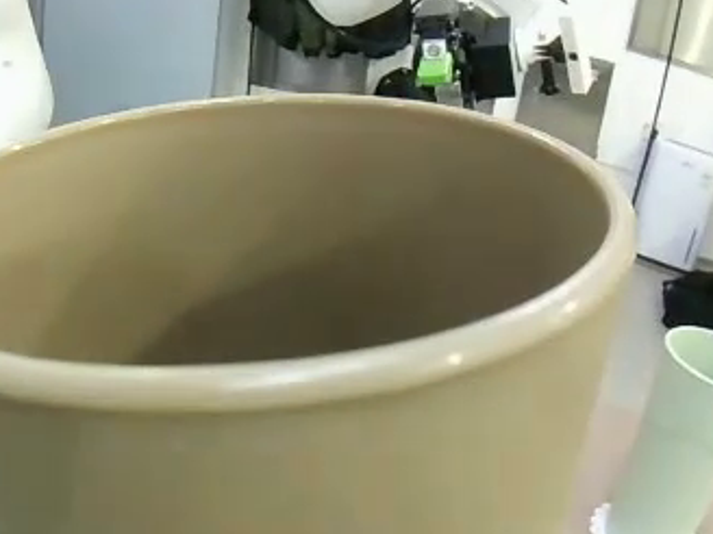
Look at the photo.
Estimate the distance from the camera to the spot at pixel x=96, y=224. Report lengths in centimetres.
10.8
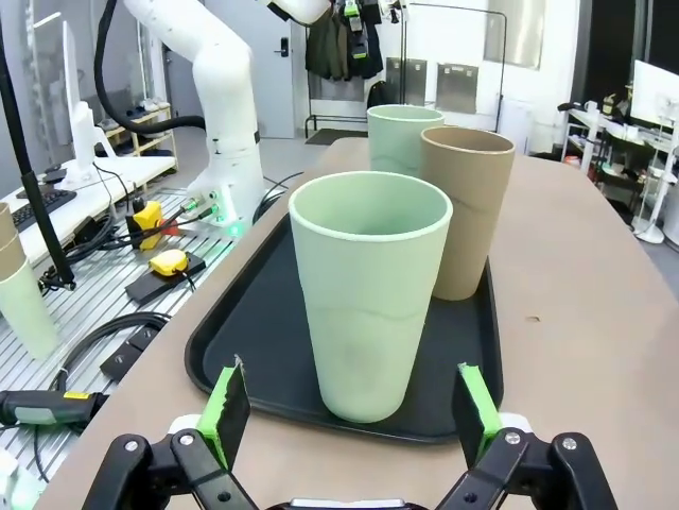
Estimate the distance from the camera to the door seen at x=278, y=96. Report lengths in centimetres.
374.0
